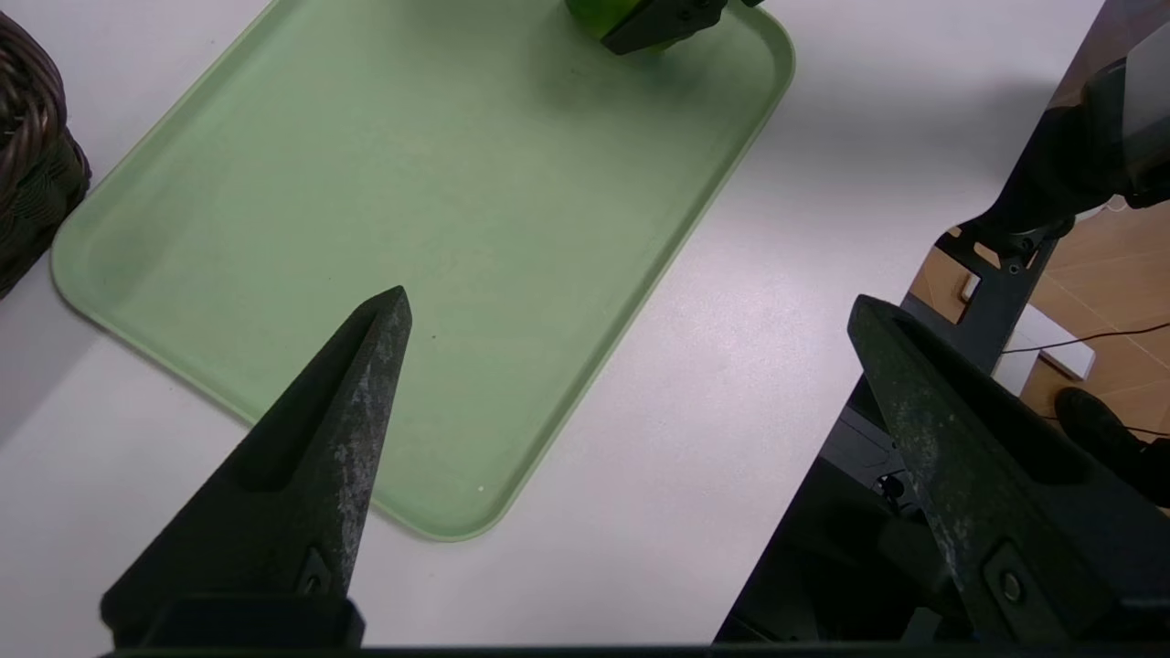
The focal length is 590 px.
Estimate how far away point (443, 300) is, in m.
0.334
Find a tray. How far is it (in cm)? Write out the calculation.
Pixel: (420, 144)
Edge pixels: (238, 40), (638, 306)
Size in the image = √((638 - 238)² + (306 - 40)²) = 480 px
Actual size ≈ 27.3 cm
Distance = focal length · actual size / size in the image = 590 · 27.3 / 480 = 33.6 cm
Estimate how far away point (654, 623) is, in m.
0.331
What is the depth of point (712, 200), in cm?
36.5
